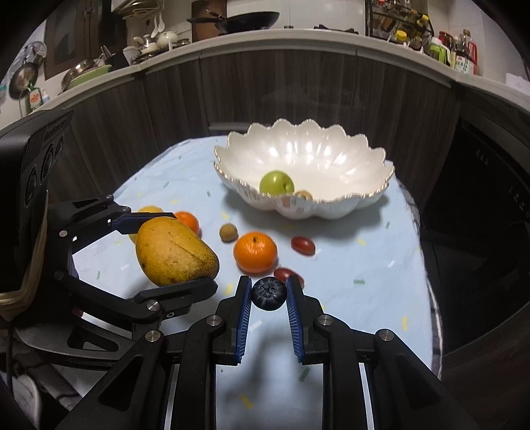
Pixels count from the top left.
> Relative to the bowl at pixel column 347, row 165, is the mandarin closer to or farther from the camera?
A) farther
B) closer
B
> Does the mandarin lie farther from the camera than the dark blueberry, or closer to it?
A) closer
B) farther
B
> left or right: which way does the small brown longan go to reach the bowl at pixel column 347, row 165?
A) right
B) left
A
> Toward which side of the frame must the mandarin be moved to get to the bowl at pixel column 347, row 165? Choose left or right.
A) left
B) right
B
